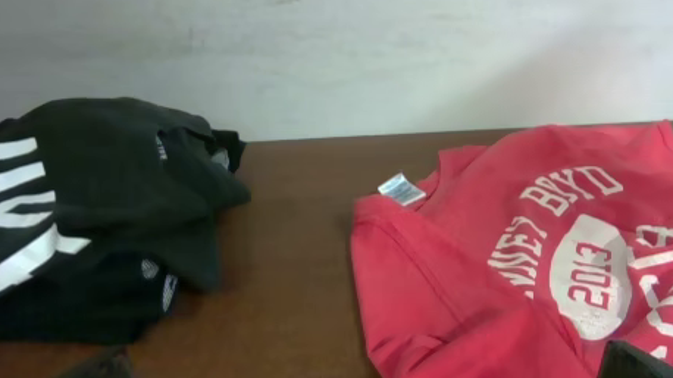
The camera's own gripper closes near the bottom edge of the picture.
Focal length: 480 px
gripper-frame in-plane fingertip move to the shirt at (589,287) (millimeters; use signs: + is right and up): [166, -146]
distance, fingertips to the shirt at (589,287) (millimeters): 314
